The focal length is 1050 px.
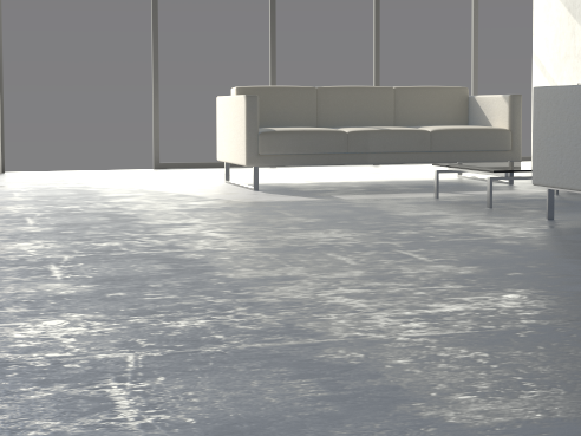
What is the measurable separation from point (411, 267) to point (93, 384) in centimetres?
159

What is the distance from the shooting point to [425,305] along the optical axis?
2.68 m

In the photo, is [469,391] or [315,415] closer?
[315,415]

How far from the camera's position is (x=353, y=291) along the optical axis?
114 inches

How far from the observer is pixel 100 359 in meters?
2.10

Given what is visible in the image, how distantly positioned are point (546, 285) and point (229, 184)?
4.15 metres

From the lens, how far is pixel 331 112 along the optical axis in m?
7.15

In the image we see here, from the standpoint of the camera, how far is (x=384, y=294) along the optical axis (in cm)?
284

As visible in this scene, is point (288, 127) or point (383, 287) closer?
point (383, 287)

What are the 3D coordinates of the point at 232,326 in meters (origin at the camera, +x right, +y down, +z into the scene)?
(-0.14, 0.25, 2.42)

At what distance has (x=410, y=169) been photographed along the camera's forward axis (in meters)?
8.65

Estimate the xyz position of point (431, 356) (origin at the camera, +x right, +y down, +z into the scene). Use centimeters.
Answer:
(28, 28, 214)

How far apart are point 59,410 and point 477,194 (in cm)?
465

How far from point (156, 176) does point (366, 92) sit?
1750 mm

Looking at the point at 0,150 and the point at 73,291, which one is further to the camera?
the point at 0,150

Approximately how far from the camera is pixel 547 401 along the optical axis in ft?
5.95

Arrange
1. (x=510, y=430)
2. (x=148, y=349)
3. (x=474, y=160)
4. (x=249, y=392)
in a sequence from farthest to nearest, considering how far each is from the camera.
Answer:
1. (x=474, y=160)
2. (x=148, y=349)
3. (x=249, y=392)
4. (x=510, y=430)

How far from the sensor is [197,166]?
29.2ft

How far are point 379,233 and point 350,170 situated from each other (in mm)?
4315

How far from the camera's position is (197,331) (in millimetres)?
2372

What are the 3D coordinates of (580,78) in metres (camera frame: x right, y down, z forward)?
(2.19, -1.05, 7.93)

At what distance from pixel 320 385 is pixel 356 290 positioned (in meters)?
1.01

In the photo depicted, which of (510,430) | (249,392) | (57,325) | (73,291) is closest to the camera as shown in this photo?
(510,430)
